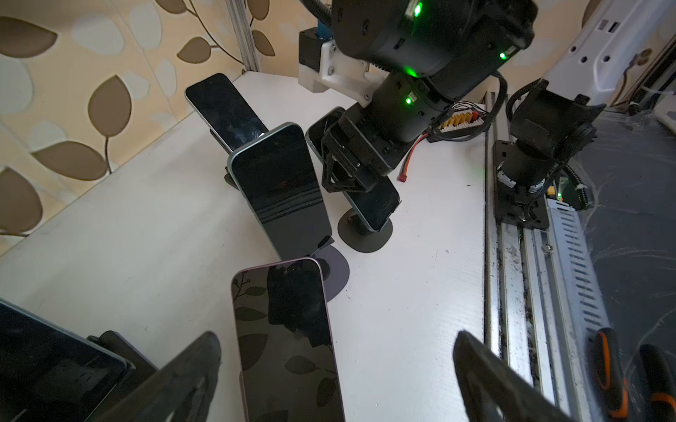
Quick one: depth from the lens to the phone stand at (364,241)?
About 35.3 centimeters
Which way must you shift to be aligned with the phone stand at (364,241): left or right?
Right
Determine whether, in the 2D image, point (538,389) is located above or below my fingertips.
Below
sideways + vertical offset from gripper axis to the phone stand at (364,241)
4.1 centimeters right, then 11.1 centimeters down
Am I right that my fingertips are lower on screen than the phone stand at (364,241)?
Yes
